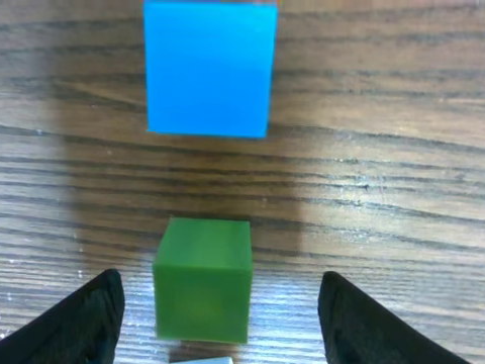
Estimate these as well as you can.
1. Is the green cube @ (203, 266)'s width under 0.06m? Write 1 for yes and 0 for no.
1
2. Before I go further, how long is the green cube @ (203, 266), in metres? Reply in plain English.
0.035m, roughly.
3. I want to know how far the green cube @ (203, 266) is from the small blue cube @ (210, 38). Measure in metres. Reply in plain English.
Just about 0.053m.
